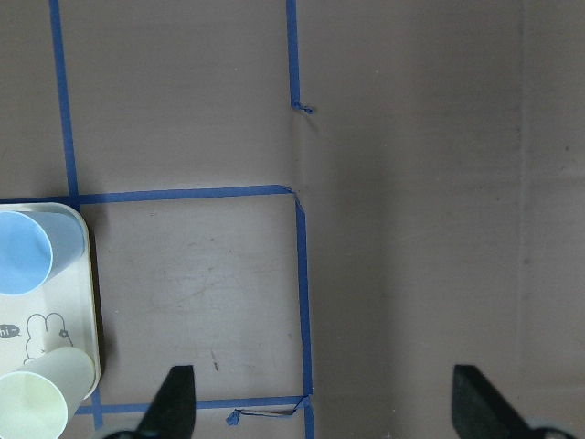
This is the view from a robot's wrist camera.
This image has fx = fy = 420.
**how much sideways and how much vertical for the gripper to target the pale cup located at (41, 406)
No need to be exact. Answer in a sentence.**
The alignment correction needed for the pale cup located at (41, 406) in the end effector's frame is 28 centimetres to the left and 17 centimetres down.

**What's the approach distance from the fingertips to the blue cup located at (27, 257)? No need to be exact. Answer in a sentence.**
The fingertips would draw even with the blue cup located at (27, 257) after a forward move of 28 centimetres.

**Checking alignment with the blue cup located at (27, 257): does the arm go left or right? Answer in a sentence.**
With the gripper as reference, the blue cup located at (27, 257) sits to the left.

**gripper pushed 10 centimetres where it points... still short of the pale cup located at (41, 406)? Answer yes or no.**
yes

